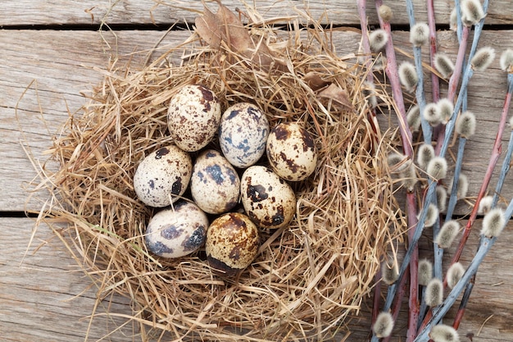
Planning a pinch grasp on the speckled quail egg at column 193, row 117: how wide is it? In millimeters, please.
Roughly 26 mm.
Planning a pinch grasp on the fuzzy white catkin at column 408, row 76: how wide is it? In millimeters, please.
Roughly 9 mm.
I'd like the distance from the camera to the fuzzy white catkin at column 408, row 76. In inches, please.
Roughly 16.8 in.
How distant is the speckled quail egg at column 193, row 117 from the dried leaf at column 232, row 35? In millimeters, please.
Roughly 48 mm.
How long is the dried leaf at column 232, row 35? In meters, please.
Roughly 0.045 m.
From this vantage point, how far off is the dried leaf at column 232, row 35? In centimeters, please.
Roughly 41.6 cm.
